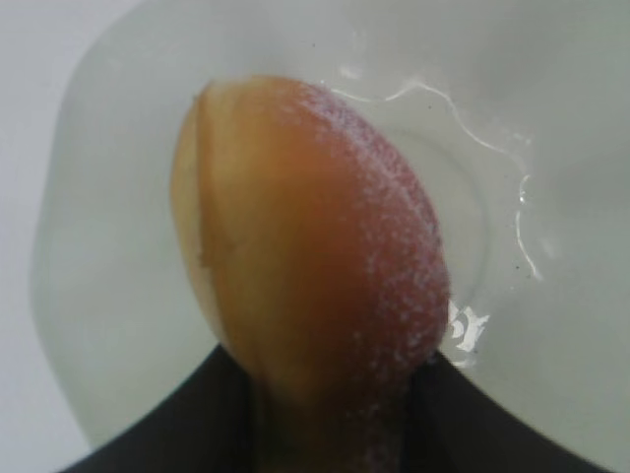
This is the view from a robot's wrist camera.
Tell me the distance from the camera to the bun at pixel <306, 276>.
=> I'd estimate 81 millimetres.
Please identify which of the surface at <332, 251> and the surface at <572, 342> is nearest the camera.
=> The surface at <332, 251>, I think.
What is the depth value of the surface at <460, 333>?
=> About 193 millimetres from the camera.
